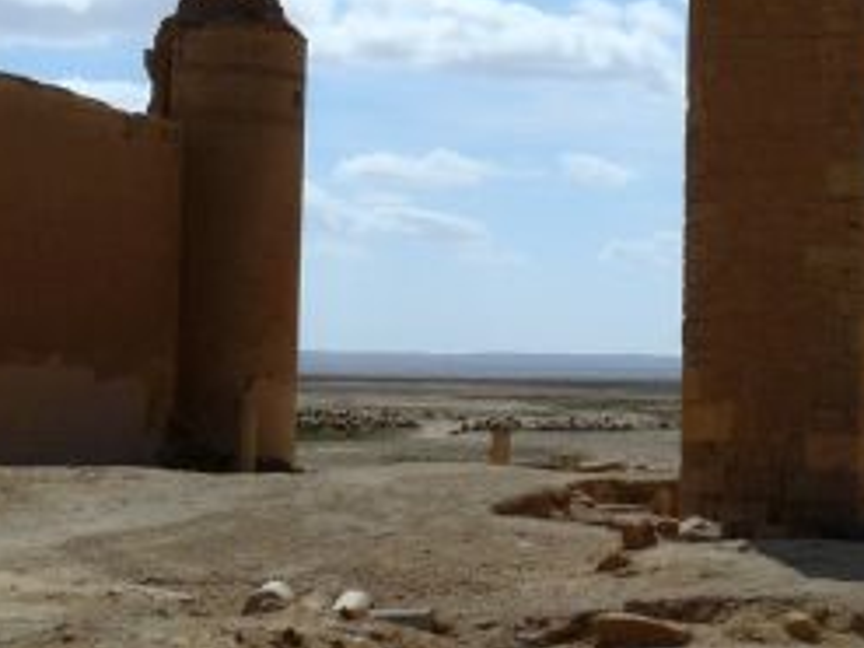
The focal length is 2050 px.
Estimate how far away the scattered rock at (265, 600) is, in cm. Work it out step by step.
Endpoints: (242, 610), (294, 595)
Actual span ≈ 29.8 cm
Apparent span = √((294 − 242)² + (610 − 595)²) = 54 px
Depth = focal length × actual span / apparent span = 2050 × 29.8 / 54 = 1131.3 cm
